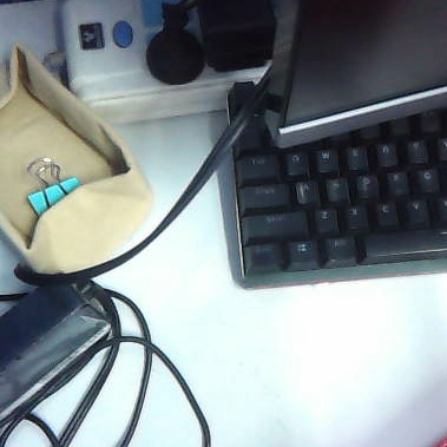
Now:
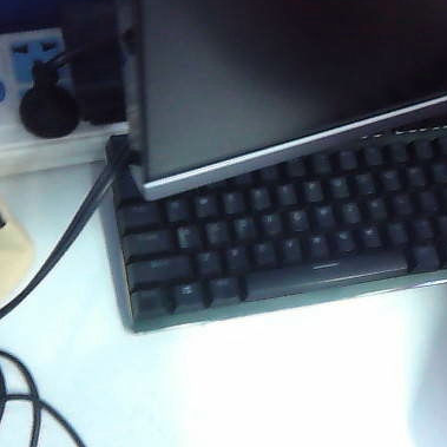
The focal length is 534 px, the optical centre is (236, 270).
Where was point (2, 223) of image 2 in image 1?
[127, 169]
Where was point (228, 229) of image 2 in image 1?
[349, 187]
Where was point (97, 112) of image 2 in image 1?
[221, 58]
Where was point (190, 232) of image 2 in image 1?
[309, 188]
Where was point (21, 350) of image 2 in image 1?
[136, 297]
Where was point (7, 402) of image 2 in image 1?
[121, 344]
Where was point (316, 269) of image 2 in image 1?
[444, 235]
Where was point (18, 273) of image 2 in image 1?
[136, 219]
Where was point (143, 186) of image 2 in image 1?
[277, 132]
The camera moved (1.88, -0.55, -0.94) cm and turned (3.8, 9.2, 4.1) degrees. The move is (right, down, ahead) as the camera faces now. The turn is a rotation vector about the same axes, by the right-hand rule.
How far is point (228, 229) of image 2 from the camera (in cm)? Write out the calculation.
In image 1: (349, 187)
Lens distortion: small
With the camera's turn undone = (349, 187) rotated by (-3.8, -9.2, -4.1) degrees = (256, 220)
Disparity in x = 256 − 228 = 28 px
Pixels from centre = 256 − 236 = 20 px
Depth = (focal length × move right − pixels from centre × move ahead) / disparity = (534 × 1.88 − 20 × (-0.94)) / 28 = (1003.92 − (-18.8)) / 28 = 1022.72 / 28 = 36.5 cm
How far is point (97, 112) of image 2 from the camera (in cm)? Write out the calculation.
In image 1: (221, 58)
Lens distortion: small
With the camera's turn undone = (221, 58) rotated by (-3.8, -9.2, -4.1) degrees = (122, 99)
Disparity in x = 122 − 97 = 25 px
Pixels from centre = 122 − 236 = -114 px
Depth = (focal length × move right − pixels from centre × move ahead) / disparity = (534 × 1.88 − (-114) × (-0.94)) / 25 = (1003.92 − 107.16) / 25 = 896.76 / 25 = 35.9 cm
